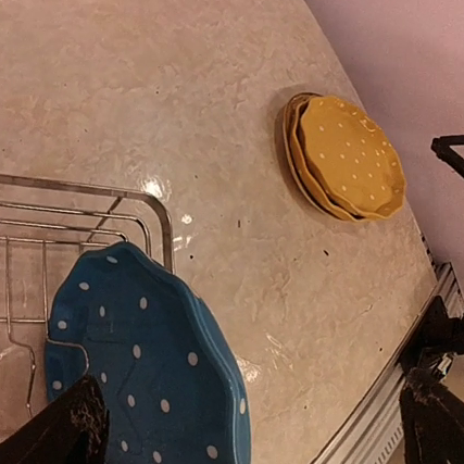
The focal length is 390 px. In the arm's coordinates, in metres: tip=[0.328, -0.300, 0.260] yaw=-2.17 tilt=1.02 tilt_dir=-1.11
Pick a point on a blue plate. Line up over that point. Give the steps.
Blue plate: at (162, 363)
Spot straight below the gripper: (78, 364)
Offset right in the picture: about 0.022 m
Offset up in the picture: about 0.007 m
Picture right, in the arm's axes = (cos(yaw), sin(yaw)) = (cos(-2.17), sin(-2.17)) = (-0.564, -0.826)
Picture up, in the arm's axes = (-sin(yaw), cos(yaw)) = (0.826, -0.564)
Move = offset right * picture right + offset up * picture up = 0.022 * (-0.564, -0.826) + 0.007 * (0.826, -0.564) = (-0.007, -0.022) m
Target = tip + move = (0.328, -0.300) + (-0.007, -0.022) = (0.321, -0.322) m
Length of the move = sqrt((-0.007)^2 + (-0.022)^2) = 0.023 m
Lined up to begin with (within 0.02 m)? 0.023 >= 0.02, so no
